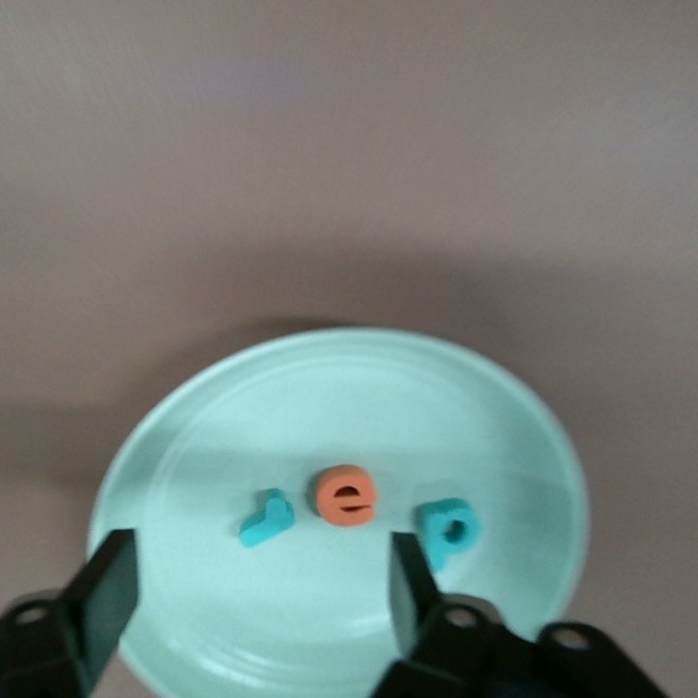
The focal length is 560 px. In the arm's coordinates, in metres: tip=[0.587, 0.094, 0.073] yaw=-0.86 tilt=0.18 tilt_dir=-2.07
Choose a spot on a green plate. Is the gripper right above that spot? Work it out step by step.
Green plate: pixel (287, 617)
Where the gripper would land: (265, 447)
Error right in the picture ≈ 0.007 m
Error up in the picture ≈ -0.090 m
Picture right, in the arm's axes = (cos(yaw), sin(yaw)) = (cos(-0.86), sin(-0.86)) = (0.652, -0.758)
Picture up, in the arm's axes = (-sin(yaw), cos(yaw)) = (0.758, 0.652)
Move = error right × picture right + error up × picture up = 0.007 × (0.652, -0.758) + (-0.090) × (0.758, 0.652) = (-0.064, -0.064) m
New position = tip + move = (0.587, 0.094) + (-0.064, -0.064) = (0.523, 0.030) m
Length of the move = √((-0.064)² + (-0.064)²) = 0.091 m
Lined up (within 0.02 m)? 0.091 ≥ 0.02, so no
